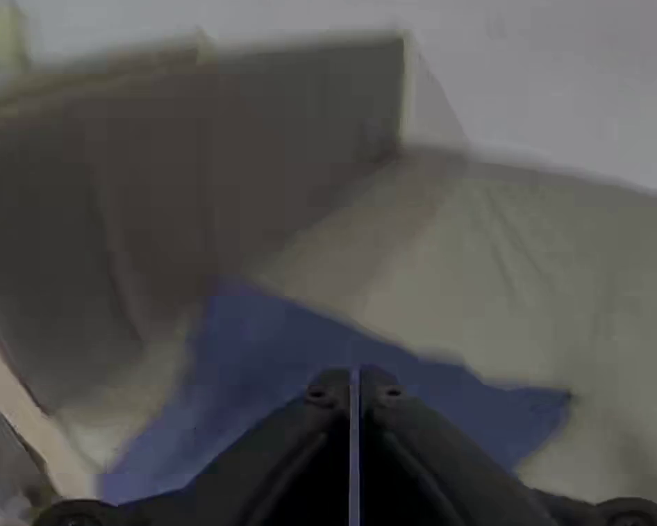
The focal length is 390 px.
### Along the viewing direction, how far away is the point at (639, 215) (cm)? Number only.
67.0

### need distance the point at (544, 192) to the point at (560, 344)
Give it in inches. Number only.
16.5

